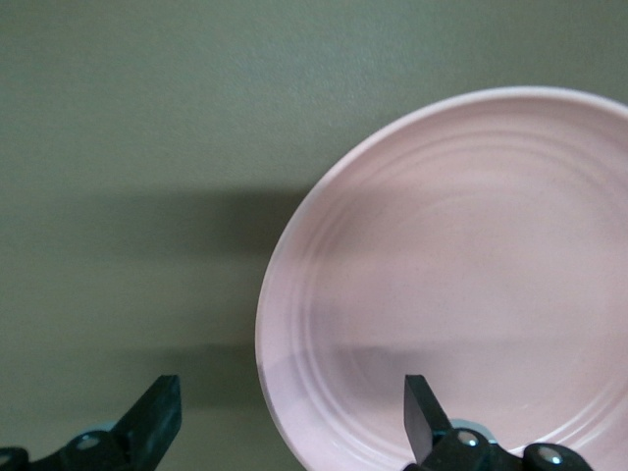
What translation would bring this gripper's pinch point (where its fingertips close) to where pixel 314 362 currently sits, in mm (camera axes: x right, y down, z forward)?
(9, -7, 8)

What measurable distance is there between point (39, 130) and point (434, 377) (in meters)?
0.204

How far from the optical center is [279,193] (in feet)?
0.529

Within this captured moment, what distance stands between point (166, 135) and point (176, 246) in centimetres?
4.7

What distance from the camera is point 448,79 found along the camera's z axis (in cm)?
15.2

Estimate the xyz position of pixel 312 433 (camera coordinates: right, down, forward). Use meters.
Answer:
(-0.002, 0.087, 0.170)

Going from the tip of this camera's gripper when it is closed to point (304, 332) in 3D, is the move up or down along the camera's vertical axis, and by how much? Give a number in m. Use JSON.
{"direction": "up", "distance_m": 0.022}

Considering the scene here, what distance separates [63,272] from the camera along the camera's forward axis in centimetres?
16.7

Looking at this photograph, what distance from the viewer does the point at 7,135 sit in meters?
0.153

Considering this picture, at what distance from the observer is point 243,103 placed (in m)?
0.152

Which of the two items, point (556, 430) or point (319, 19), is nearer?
point (319, 19)

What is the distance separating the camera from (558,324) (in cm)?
17.6

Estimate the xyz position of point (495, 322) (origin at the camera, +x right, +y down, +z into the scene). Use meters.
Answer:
(0.083, 0.038, 0.176)

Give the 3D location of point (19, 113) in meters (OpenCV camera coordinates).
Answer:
(-0.119, -0.051, 0.151)

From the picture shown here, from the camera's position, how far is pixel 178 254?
166mm

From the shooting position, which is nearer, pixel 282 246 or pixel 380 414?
pixel 282 246

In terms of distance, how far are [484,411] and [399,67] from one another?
0.165 m

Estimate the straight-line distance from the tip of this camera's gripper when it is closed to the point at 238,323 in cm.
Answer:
3.7

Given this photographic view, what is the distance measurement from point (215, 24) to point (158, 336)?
0.136 m

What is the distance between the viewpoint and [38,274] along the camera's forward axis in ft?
0.547

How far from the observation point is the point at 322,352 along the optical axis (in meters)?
0.173

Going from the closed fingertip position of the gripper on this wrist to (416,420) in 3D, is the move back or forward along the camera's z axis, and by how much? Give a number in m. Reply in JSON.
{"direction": "back", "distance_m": 0.034}

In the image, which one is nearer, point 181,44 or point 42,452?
point 181,44

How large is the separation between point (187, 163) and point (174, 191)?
0.53 inches

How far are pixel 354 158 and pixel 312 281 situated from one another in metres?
0.054
